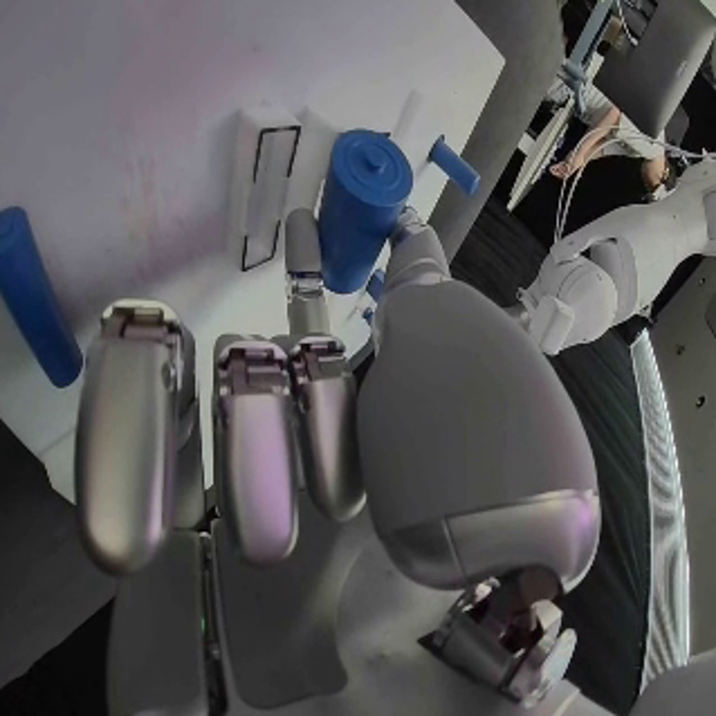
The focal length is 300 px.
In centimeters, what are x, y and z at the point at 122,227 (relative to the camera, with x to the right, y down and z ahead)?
(-7.6, -3.1, 7.6)

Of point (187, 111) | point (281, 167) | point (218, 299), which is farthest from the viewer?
point (218, 299)

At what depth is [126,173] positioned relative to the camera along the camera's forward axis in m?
0.067

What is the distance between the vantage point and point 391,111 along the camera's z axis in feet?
0.478

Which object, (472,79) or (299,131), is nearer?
(299,131)

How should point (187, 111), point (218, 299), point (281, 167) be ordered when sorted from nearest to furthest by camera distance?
point (187, 111), point (281, 167), point (218, 299)

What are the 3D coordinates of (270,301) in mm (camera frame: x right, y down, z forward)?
(-54, -27, 179)

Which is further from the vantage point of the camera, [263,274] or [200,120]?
[263,274]

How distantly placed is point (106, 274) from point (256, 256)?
63 millimetres

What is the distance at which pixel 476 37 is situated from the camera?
15.4 centimetres

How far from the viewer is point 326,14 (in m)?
0.078

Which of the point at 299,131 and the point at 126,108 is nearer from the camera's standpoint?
the point at 126,108

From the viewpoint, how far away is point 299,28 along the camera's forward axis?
7.6 cm

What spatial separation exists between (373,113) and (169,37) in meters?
0.110

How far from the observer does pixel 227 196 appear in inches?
4.10

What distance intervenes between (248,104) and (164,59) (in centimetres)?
3.4

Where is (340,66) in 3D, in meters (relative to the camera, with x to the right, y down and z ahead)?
(-0.008, -0.095, 0.100)

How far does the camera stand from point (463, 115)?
221mm

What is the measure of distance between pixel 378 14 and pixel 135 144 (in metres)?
0.104

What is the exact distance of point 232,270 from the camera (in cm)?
13.5

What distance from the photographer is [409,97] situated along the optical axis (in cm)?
14.8
